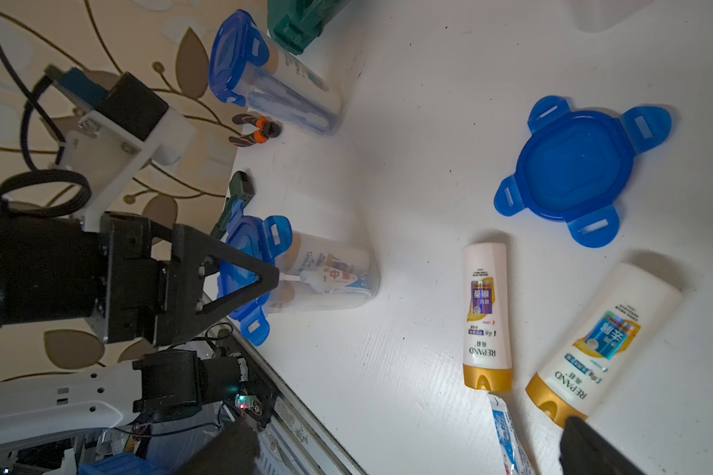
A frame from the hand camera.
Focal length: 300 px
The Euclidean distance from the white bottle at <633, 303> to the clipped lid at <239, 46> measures 418 millimetres.
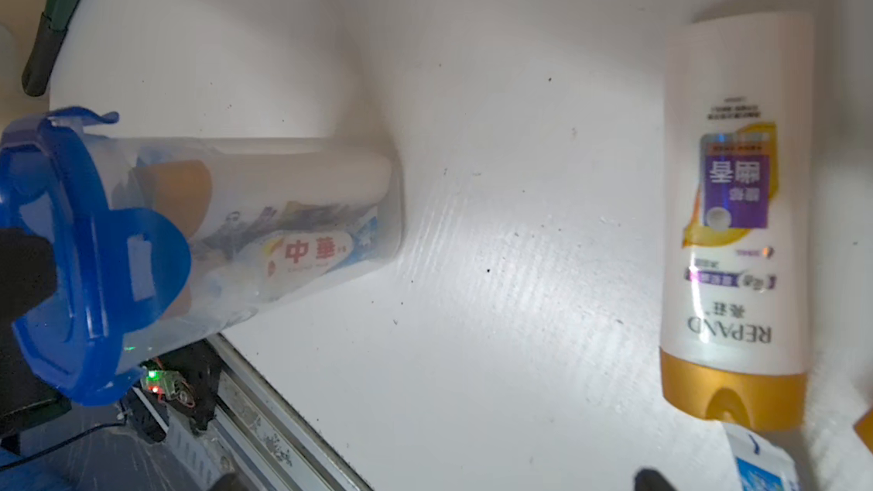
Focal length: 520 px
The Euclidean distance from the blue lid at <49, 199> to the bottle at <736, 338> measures 206 millimetres.
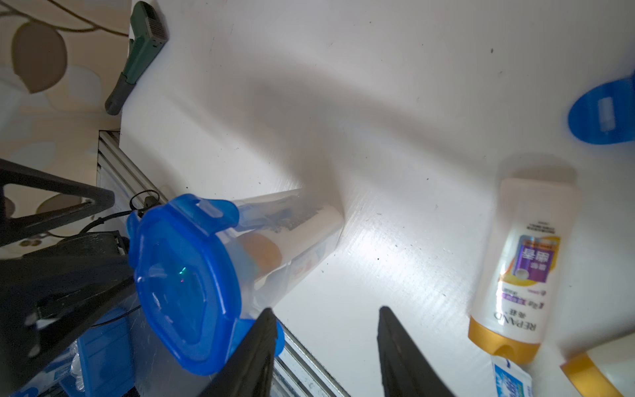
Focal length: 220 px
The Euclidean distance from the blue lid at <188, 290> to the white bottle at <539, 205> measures 205 millimetres.
